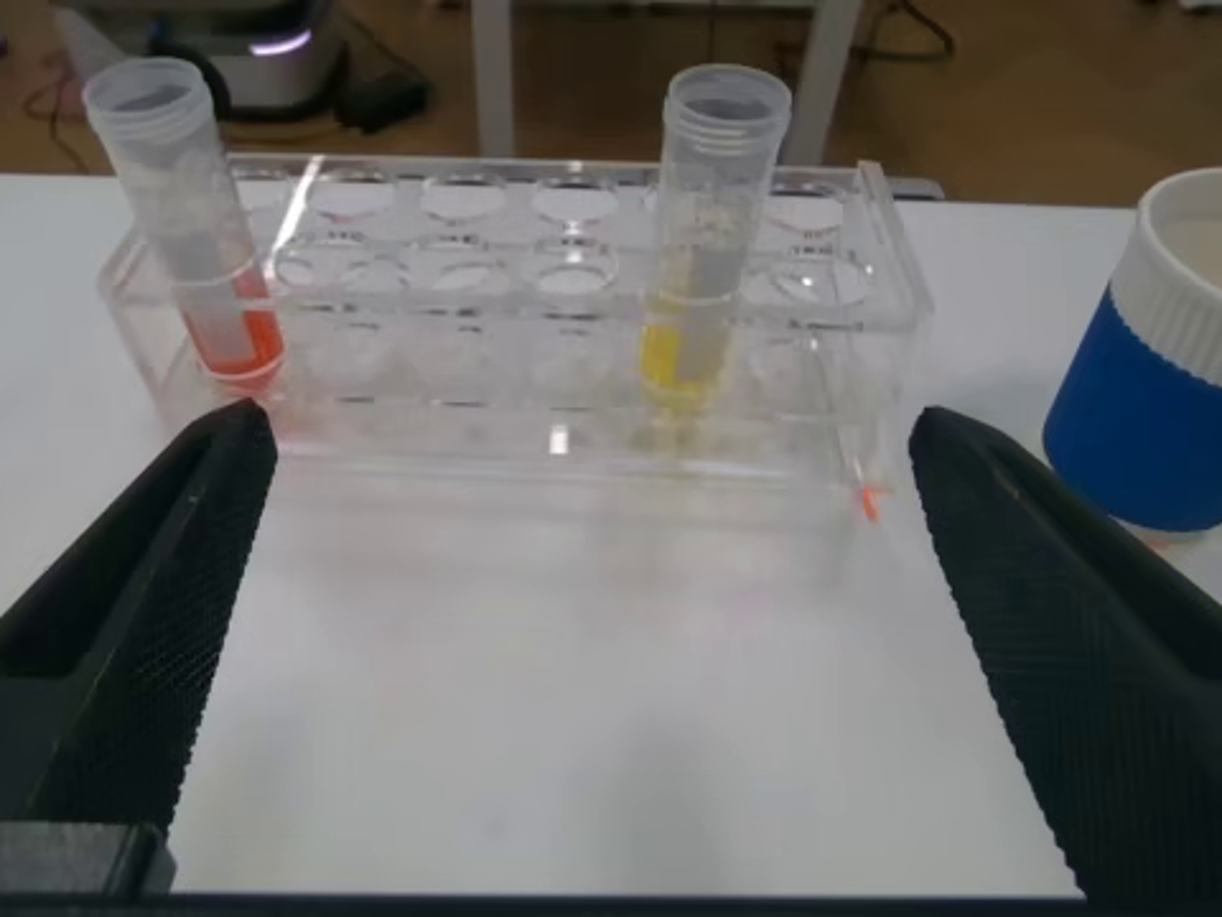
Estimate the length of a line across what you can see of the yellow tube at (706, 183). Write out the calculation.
Real size ≈ 9.7 cm
Edge pixels: (650, 397), (738, 67)
Apparent size = √((738 − 650)² + (397 − 67)²) = 342 px
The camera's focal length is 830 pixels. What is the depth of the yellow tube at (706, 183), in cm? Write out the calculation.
Distance = focal length × real size ÷ apparent size = 830 × 9.7 ÷ 342 = 23.5 cm
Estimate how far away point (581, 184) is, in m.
0.274
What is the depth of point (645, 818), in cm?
21.1
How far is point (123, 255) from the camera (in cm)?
24.6
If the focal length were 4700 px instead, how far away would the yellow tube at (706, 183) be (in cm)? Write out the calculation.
Distance = focal length × real size ÷ apparent size = 4700 × 9.7 ÷ 342 = 133.3 cm
